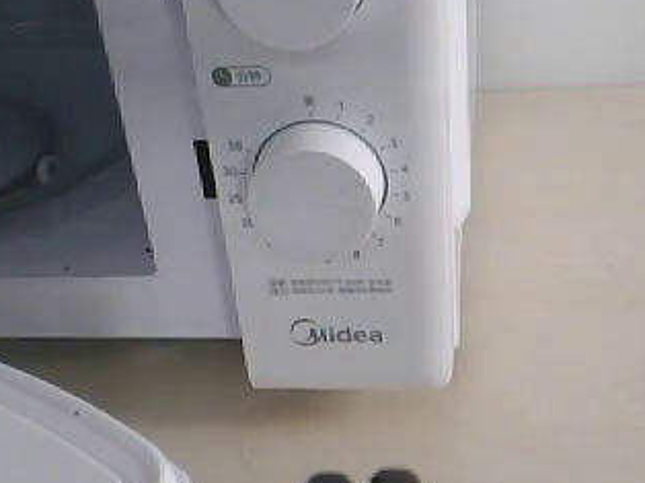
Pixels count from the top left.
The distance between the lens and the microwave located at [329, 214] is 336mm.
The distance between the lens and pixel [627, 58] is 642mm.
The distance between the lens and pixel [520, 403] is 401mm.
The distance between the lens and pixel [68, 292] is 430mm.
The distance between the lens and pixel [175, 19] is 331mm.
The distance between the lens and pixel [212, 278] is 399mm.
